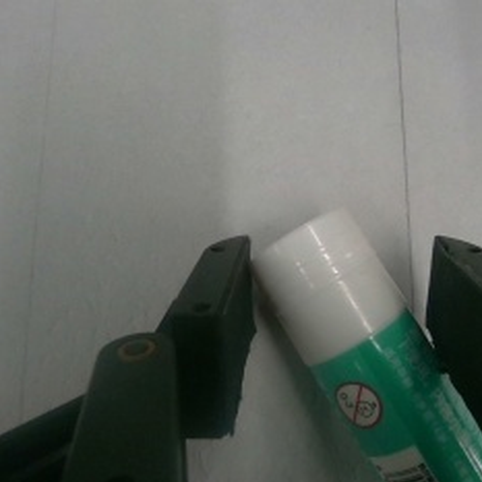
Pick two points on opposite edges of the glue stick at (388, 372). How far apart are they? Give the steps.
Real size ≈ 2.0 cm
Edge pixels: (335, 405), (430, 347)
Size in pixels = √((430 − 335)² + (405 − 347)²) = 111 px
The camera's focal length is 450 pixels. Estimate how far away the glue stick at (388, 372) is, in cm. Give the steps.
Depth = focal length × real size / size in pixels = 450 × 2.0 / 111 = 8.1 cm
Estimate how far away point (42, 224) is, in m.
0.104
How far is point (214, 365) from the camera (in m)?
0.066
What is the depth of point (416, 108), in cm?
12.2
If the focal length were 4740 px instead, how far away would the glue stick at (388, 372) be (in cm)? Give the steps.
Depth = focal length × real size / size in pixels = 4740 × 2.0 / 111 = 85.4 cm
